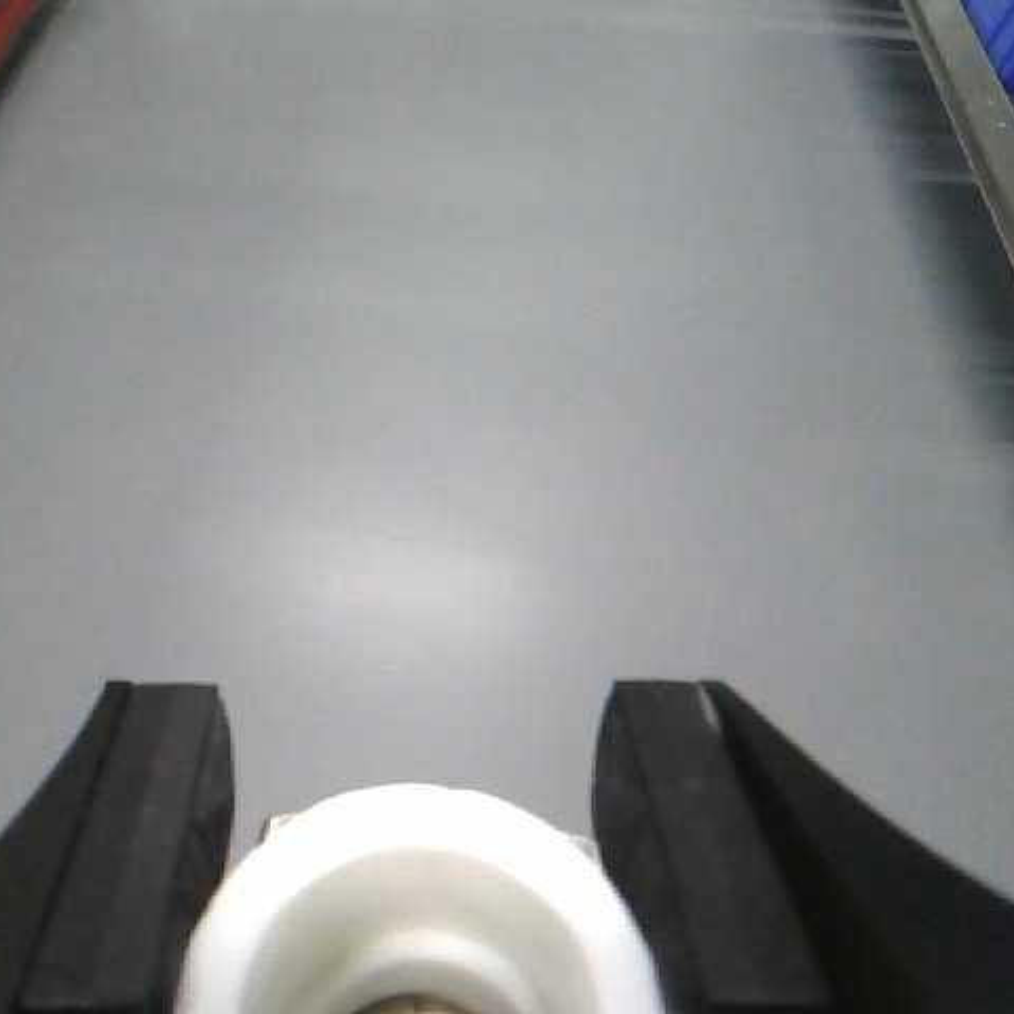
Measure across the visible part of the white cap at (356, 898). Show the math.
Actual size ≈ 4.0 cm
Opposite edges: (214, 898), (620, 898)
Apparent size = 620 − 214 = 406 px
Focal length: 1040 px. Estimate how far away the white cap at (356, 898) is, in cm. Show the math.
Distance = focal length × actual size / apparent size = 1040 × 4.0 / 406 = 10.2 cm
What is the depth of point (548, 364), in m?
1.623
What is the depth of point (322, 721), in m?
1.235
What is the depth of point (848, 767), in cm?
118.9
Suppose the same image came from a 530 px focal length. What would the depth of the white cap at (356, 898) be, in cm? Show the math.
Distance = focal length × actual size / apparent size = 530 × 4.0 / 406 = 5.2 cm
